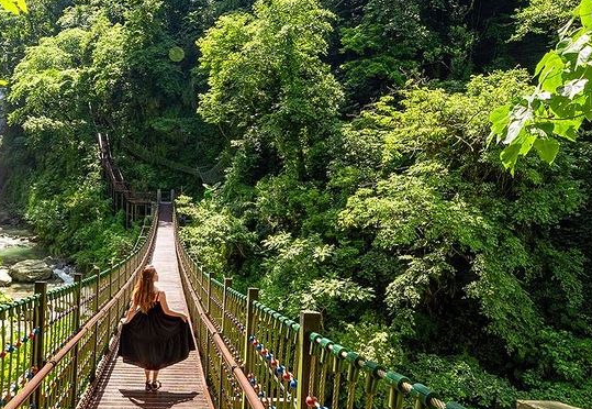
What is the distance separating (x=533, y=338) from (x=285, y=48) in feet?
29.3

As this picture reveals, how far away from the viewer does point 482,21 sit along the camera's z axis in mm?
17065

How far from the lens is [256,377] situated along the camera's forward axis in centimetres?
355

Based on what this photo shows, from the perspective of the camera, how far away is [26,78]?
2038 cm

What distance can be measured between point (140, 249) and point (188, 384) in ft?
24.5

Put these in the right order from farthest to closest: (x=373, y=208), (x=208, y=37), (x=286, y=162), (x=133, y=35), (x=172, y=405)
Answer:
(x=133, y=35), (x=208, y=37), (x=286, y=162), (x=373, y=208), (x=172, y=405)

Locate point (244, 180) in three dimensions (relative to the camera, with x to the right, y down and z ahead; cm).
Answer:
(-186, -74, 1555)

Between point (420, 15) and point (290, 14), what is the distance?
4358mm

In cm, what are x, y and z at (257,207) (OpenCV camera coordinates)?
(-122, 11, 1334)

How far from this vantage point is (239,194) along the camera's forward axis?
14782 mm

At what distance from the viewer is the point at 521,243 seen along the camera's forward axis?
32.6 feet

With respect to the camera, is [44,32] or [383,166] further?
[44,32]

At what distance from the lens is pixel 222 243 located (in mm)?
13087

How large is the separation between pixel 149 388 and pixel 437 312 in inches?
278

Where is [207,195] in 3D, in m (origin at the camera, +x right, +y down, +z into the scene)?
(-3.34, -0.31, 16.66)

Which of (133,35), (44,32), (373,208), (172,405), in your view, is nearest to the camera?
(172,405)

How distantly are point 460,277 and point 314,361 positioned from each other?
8.87 m

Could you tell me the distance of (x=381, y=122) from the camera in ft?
38.5

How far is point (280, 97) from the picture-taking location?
548 inches

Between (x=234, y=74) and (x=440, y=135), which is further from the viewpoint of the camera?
(x=234, y=74)

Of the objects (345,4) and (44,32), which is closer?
(345,4)

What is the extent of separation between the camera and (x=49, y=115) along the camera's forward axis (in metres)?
20.4

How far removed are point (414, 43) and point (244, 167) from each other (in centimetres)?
615
